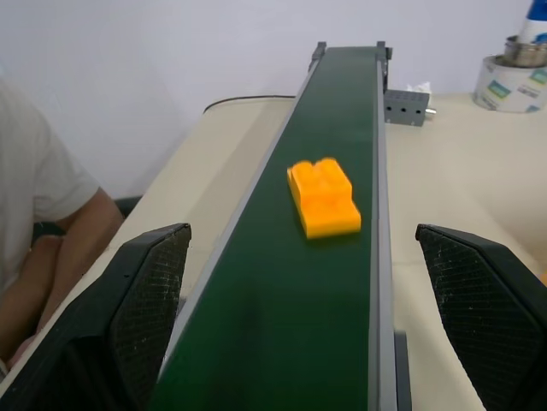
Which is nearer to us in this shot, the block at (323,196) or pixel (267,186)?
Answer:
The block at (323,196) is nearer the lens.
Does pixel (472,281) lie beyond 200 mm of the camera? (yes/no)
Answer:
No.
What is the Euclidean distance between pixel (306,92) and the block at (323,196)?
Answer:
About 217 mm.
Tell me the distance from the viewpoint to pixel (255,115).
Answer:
Estimated at 525 mm.
